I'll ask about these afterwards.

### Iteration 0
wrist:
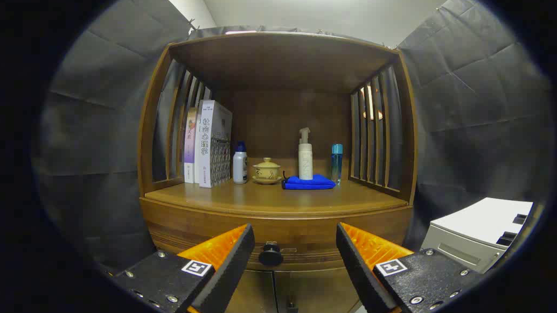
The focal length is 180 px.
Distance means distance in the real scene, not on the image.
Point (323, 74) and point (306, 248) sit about 49.6cm from each other.
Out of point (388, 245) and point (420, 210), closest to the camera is point (388, 245).

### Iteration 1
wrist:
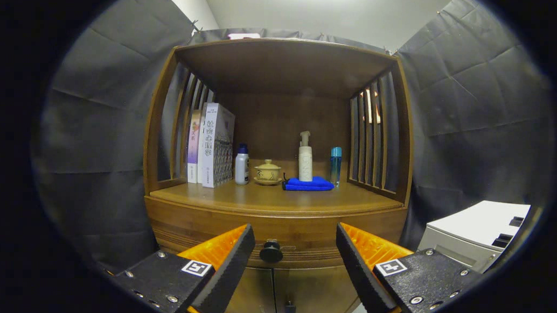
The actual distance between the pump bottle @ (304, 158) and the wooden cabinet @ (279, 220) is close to 29.6cm.
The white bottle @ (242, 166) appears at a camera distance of 49.9cm.
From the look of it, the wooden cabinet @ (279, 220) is 28.1cm from the camera.
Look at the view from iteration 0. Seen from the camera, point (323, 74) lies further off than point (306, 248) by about 17.7cm.
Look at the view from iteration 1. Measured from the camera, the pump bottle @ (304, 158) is 54.1cm away.
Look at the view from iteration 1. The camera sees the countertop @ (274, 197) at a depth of 38.5cm.
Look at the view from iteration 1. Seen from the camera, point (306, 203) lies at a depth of 33.8cm.
